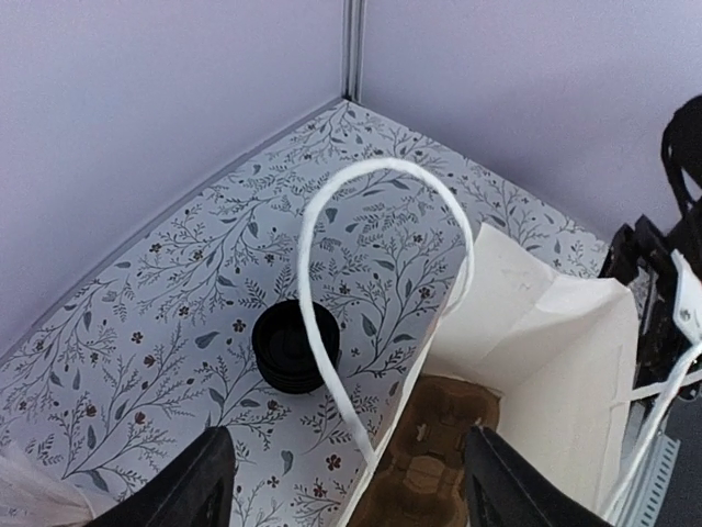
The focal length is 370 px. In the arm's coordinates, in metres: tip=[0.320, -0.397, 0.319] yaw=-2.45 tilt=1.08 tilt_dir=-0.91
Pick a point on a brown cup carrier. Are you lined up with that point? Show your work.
Brown cup carrier: pixel (418, 483)
Where the gripper would land if lowered straight down: (333, 483)
Error right in the picture ~ 0.077 m
Error up in the picture ~ -0.004 m
Picture right, in the arm's axes = (cos(yaw), sin(yaw)) = (cos(-2.45), sin(-2.45)) = (-0.770, -0.638)
Picture up, in the arm's axes = (-sin(yaw), cos(yaw)) = (0.638, -0.770)
Move = error right * picture right + error up * picture up = 0.077 * (-0.770, -0.638) + (-0.004) * (0.638, -0.770) = (-0.062, -0.046) m
Goal = tip + move = (0.320, -0.397) + (-0.062, -0.046) = (0.258, -0.443) m
Length of the move = sqrt((-0.062)**2 + (-0.046)**2) = 0.077 m
Lined up (within 0.02 m)? 0.077 >= 0.02, so no
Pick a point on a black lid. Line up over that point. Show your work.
Black lid: pixel (286, 362)
Where the gripper would land if lowered straight down: (333, 483)
Error right in the picture ~ -0.050 m
Error up in the picture ~ 0.120 m
Picture right, in the arm's axes = (cos(yaw), sin(yaw)) = (cos(-2.45), sin(-2.45)) = (-0.770, -0.638)
Picture up, in the arm's axes = (-sin(yaw), cos(yaw)) = (0.638, -0.770)
Move = error right * picture right + error up * picture up = -0.050 * (-0.770, -0.638) + 0.120 * (0.638, -0.770) = (0.115, -0.060) m
Goal = tip + move = (0.320, -0.397) + (0.115, -0.060) = (0.435, -0.457) m
Length of the move = sqrt(0.115**2 + (-0.060)**2) = 0.130 m
Lined up to begin with (within 0.02 m)? 0.130 >= 0.02, so no
